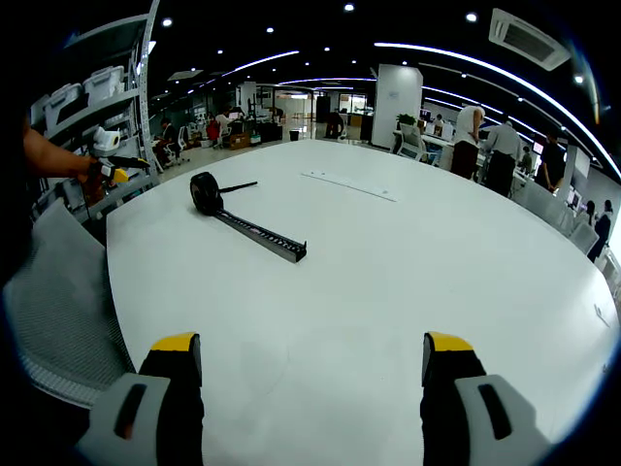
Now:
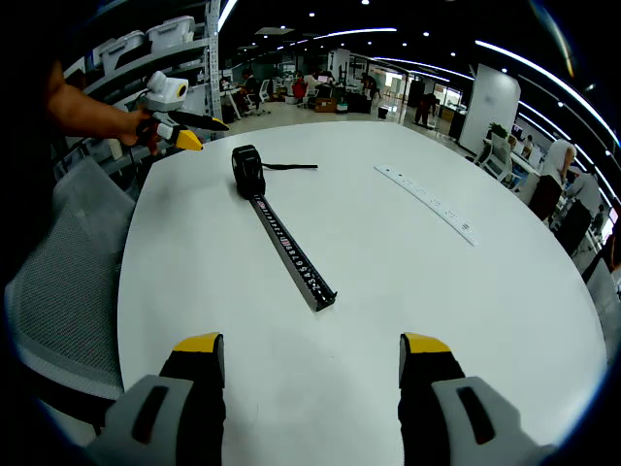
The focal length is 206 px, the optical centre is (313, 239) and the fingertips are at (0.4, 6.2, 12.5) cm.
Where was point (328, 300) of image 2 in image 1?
[301, 251]
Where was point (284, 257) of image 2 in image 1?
[258, 239]
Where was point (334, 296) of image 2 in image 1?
[304, 247]
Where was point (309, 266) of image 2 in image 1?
[278, 237]
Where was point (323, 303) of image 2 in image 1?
[299, 255]
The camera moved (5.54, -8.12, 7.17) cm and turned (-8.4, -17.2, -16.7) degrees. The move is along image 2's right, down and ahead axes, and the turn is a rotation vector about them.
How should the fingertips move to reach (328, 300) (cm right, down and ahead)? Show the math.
Same point in image 1: (301, 251)
Lens distortion: small
With the camera's turn undone = (301, 251) rotated by (8.4, 17.2, 16.7) degrees = (365, 226)
Parallax in y = 226 - 300 = -74 px
Pixels from centre = 226 - 239 = -13 px
Depth = (focal length * move down - pixels from centre * move ahead) / parallax = (206 * (-8.12) - (-13) * 7.17) / (-74) = (-1672.72 - (-93.21)) / (-74) = -1579.51 / (-74) = 21.3 cm
Right of the camera ~ 1.6 cm
Down from the camera ~ 6.5 cm
Offset = (right, down, depth) - fingertips = (1.6, 6.5, 21.3) - (0.4, 6.2, 12.5) = (1.2, 0.3, 8.8) cm
Between the fingers? no
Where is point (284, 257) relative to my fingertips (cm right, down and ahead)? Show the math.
Same point in image 1: (258, 239)
Lens distortion: small
With the camera's turn undone = (258, 239) rotated by (8.4, 17.2, 16.7) degrees = (327, 203)
Parallax in y = 203 - 257 = -54 px
Pixels from centre = 203 - 239 = -36 px
Depth = (focal length * move down - pixels from centre * move ahead) / parallax = (206 * (-8.12) - (-36) * 7.17) / (-54) = (-1672.72 - (-258.12)) / (-54) = -1414.6 / (-54) = 26.2 cm
Right of the camera = (x - centre x) * depth / focal length = (284 - 313) * 26.2 / 206 = -3.7 cm
Down from the camera = (y - centre y) * depth / focal length = (257 - 239) * 26.2 / 206 = 2.3 cm
Offset = (right, down, depth) - fingertips = (-3.7, 2.3, 26.2) - (0.4, 6.2, 12.5) = (-4.1, -3.9, 13.7) cm
Between the fingers? no
